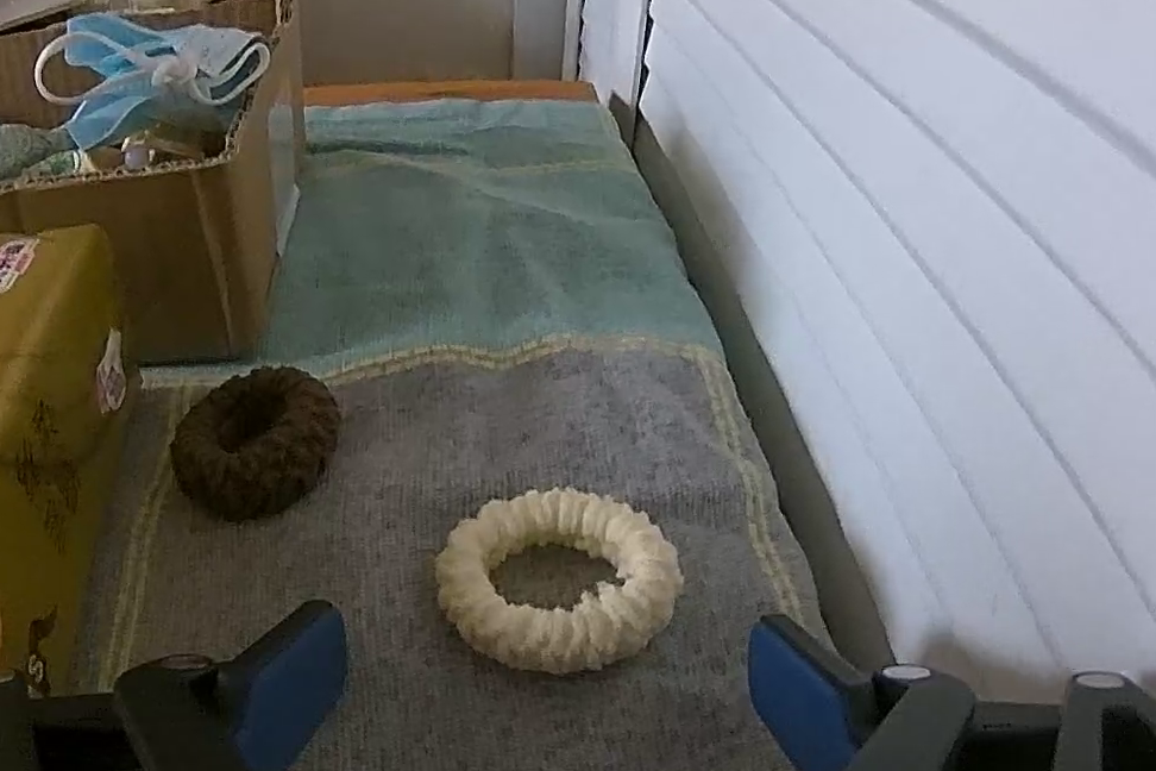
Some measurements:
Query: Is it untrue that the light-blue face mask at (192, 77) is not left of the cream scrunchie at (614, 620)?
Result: Yes.
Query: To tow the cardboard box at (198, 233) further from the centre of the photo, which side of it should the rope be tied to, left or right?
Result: Left.
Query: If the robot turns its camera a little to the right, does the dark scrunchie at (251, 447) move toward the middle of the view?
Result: No.
